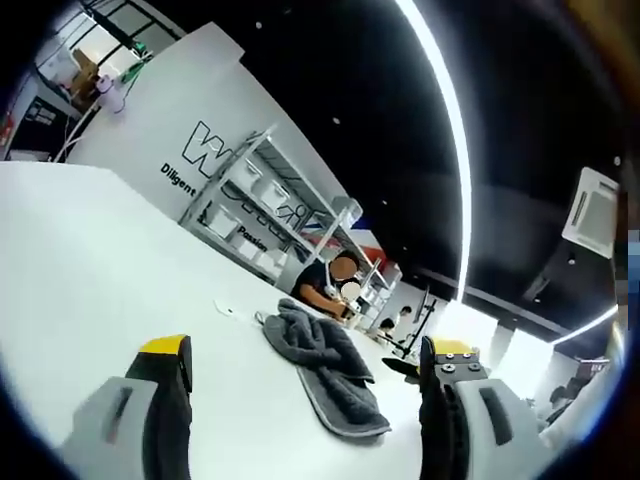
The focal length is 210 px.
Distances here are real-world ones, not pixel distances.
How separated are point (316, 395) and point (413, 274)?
19.961 feet

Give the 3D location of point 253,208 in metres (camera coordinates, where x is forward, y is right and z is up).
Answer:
(2.722, -0.781, 0.450)

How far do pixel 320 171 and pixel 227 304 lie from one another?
124.44 inches

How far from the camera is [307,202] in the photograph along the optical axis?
121.78 inches

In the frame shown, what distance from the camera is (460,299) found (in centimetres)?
470.1

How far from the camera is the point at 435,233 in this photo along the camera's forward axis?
3372 mm

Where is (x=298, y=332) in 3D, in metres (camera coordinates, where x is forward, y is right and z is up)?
(0.361, -0.025, -0.165)

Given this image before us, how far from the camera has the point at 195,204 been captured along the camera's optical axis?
2.172 m

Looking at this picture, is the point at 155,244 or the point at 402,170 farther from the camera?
the point at 402,170

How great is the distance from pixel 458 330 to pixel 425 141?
17.377 ft

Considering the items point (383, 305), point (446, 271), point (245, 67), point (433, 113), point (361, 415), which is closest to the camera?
point (361, 415)

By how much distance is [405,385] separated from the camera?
0.598 meters

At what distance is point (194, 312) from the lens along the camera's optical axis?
260mm

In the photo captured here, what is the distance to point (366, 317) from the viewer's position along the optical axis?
5086 millimetres

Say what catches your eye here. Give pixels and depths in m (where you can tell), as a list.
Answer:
- seated person (325,285): 1.616 m
- white table (80,260)
- crumpled grey towel (322,362): 0.324 m

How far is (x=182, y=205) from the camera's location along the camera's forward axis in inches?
83.76

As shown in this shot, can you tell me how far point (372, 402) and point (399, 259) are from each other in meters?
5.443

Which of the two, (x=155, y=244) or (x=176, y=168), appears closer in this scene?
(x=155, y=244)
